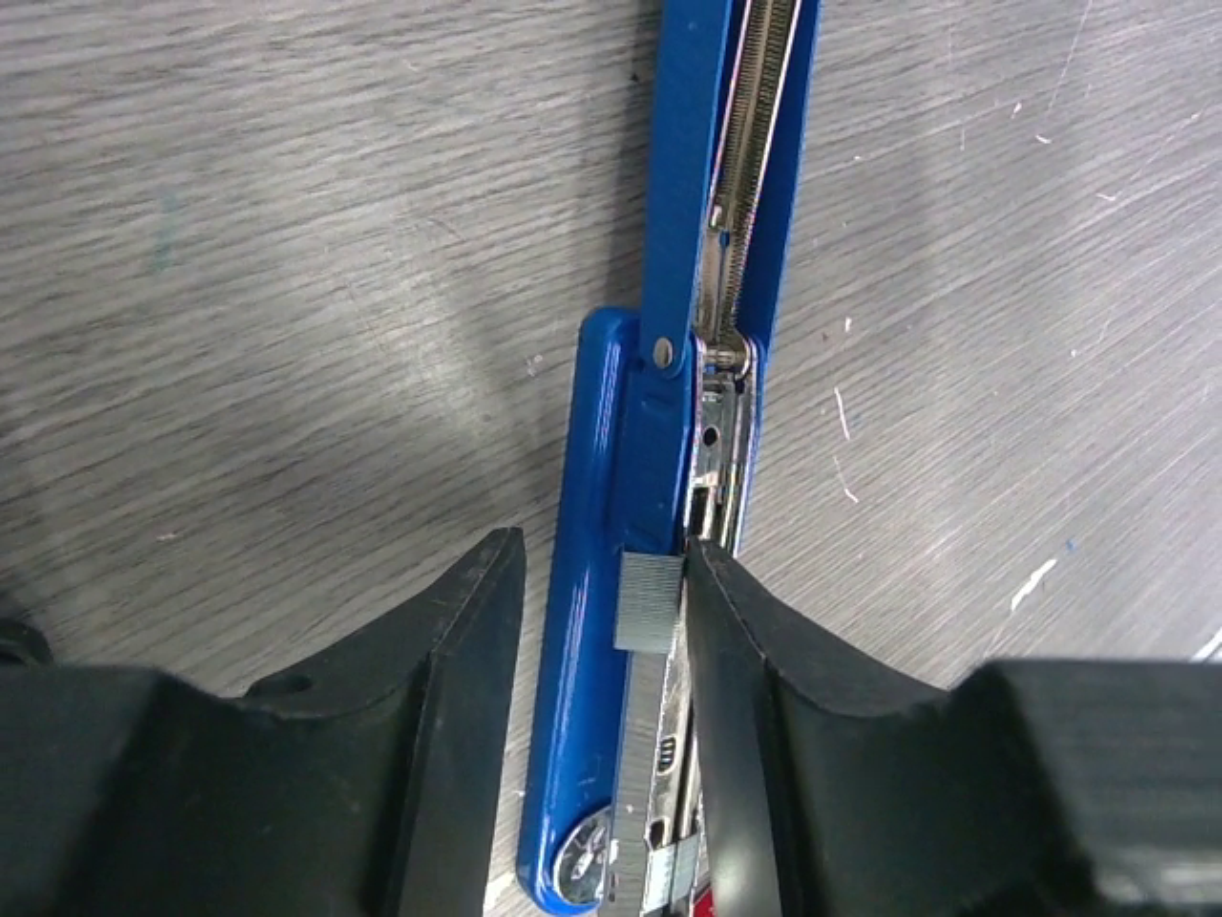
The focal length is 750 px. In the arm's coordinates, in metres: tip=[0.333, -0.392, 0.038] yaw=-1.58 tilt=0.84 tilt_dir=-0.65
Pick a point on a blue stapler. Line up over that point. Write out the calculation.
Blue stapler: pixel (663, 421)
Spot straight below the gripper: (580, 536)
Gap right in the picture ≈ 0.011 m
Gap up in the picture ≈ 0.025 m
Picture right, in the arm's axes = (cos(yaw), sin(yaw)) = (cos(-1.58), sin(-1.58)) = (-0.009, -1.000)
Picture up, in the arm's axes = (-sin(yaw), cos(yaw)) = (1.000, -0.009)
Move = gap right × picture right + gap up × picture up = 0.011 × (-0.009, -1.000) + 0.025 × (1.000, -0.009) = (0.025, -0.011) m
Goal = tip + move = (0.333, -0.392) + (0.025, -0.011) = (0.358, -0.403) m
Distance to move = √(0.025² + (-0.011)²) = 0.027 m
Lined up before the move (within 0.02 m)? 0.027 ≥ 0.02, so no
